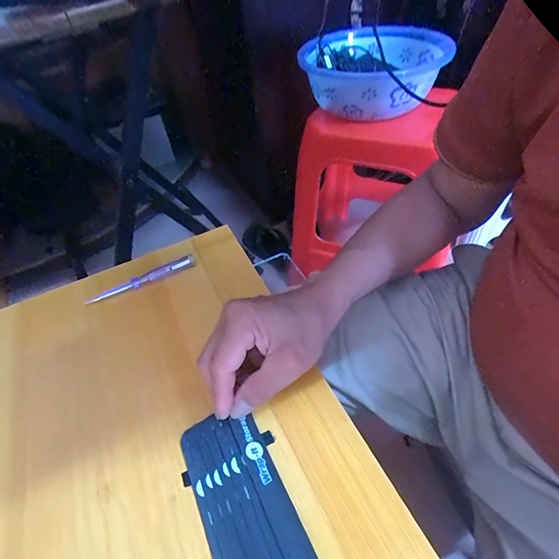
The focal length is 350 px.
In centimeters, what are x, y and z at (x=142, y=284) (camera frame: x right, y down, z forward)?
(-15.6, 0.6, 39.3)

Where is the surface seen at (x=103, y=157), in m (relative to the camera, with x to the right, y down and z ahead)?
(-0.309, -0.214, 0.609)

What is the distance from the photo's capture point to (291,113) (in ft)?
3.36

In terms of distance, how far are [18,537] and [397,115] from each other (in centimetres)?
79.2

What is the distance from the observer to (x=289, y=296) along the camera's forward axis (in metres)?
0.29

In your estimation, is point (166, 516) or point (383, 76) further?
point (383, 76)

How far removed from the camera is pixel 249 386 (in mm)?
267

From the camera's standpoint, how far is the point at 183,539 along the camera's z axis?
233 mm

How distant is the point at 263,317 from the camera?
0.854 ft

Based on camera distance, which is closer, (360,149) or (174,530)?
(174,530)

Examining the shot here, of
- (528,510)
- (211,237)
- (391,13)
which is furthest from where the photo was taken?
(391,13)

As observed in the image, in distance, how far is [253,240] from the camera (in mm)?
1176

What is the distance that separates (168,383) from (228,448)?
0.10 m

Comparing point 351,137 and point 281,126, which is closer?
point 351,137

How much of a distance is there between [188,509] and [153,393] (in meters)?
0.11

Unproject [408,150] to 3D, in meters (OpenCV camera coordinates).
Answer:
(0.276, -0.275, 0.740)

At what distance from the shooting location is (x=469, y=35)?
1.15m

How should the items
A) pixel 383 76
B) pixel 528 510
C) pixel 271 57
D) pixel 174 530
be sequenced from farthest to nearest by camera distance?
pixel 271 57
pixel 383 76
pixel 528 510
pixel 174 530

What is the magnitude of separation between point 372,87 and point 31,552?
74.3cm

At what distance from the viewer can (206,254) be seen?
0.43 meters

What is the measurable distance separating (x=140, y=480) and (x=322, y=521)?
0.14 meters

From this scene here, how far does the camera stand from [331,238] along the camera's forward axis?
122.1 cm

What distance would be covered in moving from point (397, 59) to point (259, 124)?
36.7cm
